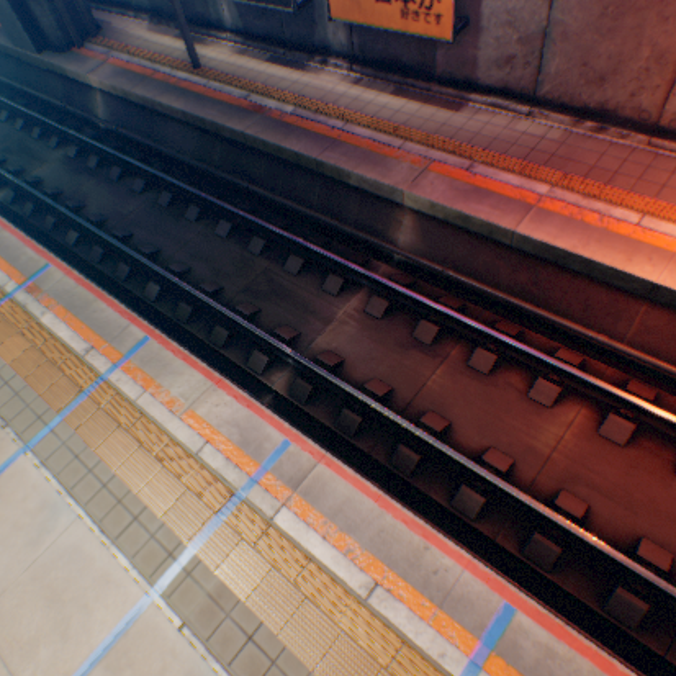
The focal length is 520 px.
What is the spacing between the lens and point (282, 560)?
575cm

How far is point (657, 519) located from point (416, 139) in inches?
281

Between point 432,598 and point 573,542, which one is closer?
point 432,598

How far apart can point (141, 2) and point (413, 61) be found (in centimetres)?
904

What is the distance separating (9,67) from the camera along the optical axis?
16.6 metres

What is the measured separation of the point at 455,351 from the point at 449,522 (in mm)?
2715

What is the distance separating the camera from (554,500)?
6851mm

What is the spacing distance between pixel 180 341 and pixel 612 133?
822 centimetres

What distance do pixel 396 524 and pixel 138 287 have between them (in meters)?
7.31

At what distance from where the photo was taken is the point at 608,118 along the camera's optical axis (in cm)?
911

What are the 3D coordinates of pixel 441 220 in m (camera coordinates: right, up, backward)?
(1.70, 1.97, -9.08)

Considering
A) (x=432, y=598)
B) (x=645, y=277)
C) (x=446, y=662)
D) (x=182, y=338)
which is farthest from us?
(x=182, y=338)

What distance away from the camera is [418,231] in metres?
9.52

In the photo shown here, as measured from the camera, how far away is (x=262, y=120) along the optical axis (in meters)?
11.1

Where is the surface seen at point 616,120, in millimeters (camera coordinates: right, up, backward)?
(4487, 3528, -9044)

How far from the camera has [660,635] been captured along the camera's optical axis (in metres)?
6.00

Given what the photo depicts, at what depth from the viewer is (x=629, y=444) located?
7326 millimetres

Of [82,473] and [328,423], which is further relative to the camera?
[328,423]

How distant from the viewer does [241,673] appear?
5.14 m

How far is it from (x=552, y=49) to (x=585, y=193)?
8.12 feet

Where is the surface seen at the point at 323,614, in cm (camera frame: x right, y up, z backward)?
(-17, -290, -538)

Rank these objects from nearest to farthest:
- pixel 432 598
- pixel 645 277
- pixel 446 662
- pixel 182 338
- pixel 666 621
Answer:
pixel 446 662
pixel 432 598
pixel 666 621
pixel 645 277
pixel 182 338

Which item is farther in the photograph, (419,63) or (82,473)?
(419,63)
